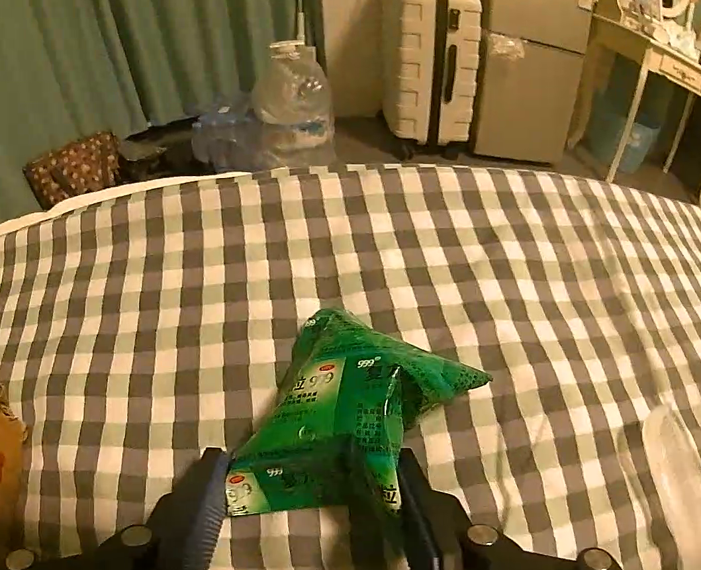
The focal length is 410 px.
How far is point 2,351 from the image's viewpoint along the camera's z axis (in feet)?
0.416

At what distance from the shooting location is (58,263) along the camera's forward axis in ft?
0.510

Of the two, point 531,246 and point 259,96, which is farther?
point 259,96

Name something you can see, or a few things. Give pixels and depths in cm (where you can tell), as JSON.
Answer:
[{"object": "small fridge", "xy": [535, 54], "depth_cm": 112.9}, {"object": "white suitcase", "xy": [429, 74], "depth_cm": 120.8}, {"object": "comb", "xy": [677, 484]}, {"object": "green foil packet", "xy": [349, 392], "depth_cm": 10.4}, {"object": "grey-and-white checked cloth", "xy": [455, 273], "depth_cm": 15.7}, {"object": "dressing table", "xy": [667, 67]}]

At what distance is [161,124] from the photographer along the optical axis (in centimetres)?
166.0

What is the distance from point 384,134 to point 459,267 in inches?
60.36

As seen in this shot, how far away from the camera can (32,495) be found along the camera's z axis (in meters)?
0.090

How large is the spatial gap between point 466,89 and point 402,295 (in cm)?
135.2

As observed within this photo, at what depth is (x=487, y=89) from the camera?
48.85 inches

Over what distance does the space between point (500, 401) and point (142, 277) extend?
0.467ft

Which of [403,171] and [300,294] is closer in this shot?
[300,294]

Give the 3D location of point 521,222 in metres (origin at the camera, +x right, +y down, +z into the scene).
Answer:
(0.079, -0.031, 0.175)

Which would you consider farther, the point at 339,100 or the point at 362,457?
the point at 339,100

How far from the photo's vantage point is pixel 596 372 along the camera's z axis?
5.17 inches

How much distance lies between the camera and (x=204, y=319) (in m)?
0.140

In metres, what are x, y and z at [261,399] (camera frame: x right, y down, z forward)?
(-0.028, 0.035, 0.120)

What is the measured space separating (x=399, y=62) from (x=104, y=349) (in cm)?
133.0

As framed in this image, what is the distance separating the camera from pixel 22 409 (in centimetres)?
11.0
